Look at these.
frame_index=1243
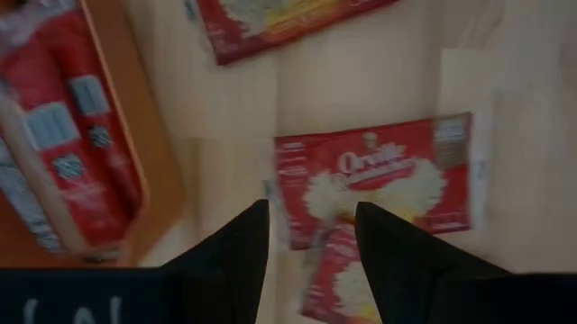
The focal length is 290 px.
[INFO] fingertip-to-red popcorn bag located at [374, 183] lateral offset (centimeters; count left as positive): -6.2
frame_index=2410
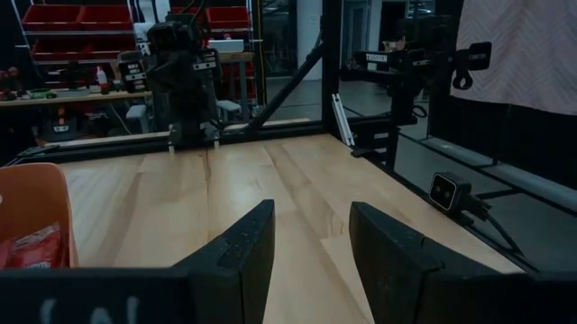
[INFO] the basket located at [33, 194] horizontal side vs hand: left
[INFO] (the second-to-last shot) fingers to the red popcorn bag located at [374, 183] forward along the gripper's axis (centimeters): 13.6
